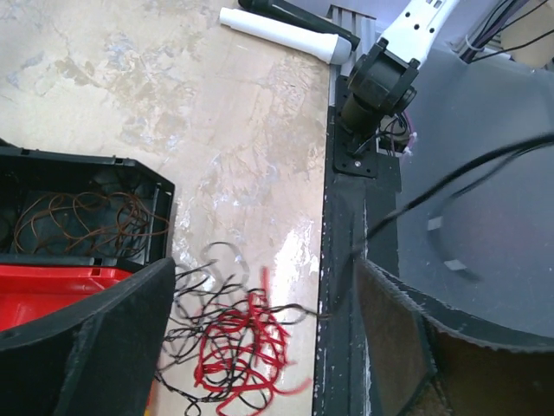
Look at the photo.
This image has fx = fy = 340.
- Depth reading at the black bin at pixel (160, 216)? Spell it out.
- Thirty-nine centimetres
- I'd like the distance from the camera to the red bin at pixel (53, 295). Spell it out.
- Thirty-six centimetres
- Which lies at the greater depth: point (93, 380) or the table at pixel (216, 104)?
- The table at pixel (216, 104)
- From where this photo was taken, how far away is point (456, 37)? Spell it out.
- Seventy centimetres
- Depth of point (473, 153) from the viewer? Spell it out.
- Fifty-nine centimetres
